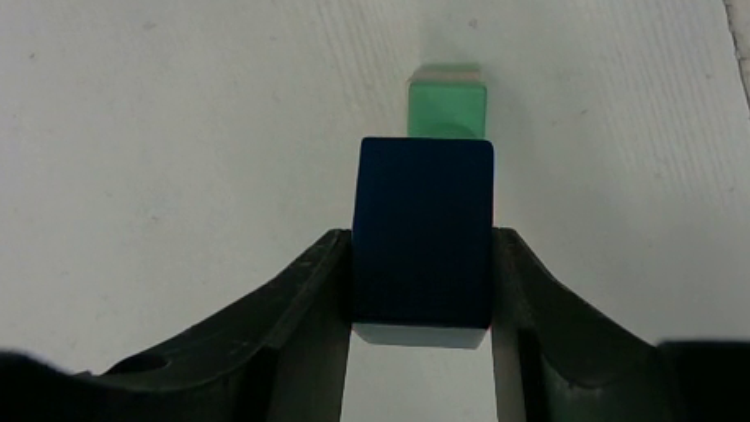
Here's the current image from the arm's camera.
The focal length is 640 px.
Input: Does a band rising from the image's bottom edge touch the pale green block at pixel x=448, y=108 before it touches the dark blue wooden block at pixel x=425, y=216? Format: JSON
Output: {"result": "no"}
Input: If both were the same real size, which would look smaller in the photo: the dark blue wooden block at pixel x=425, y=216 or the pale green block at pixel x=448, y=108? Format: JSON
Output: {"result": "the pale green block"}
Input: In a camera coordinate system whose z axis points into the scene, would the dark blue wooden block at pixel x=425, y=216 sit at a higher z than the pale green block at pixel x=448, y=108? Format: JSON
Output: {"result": "no"}
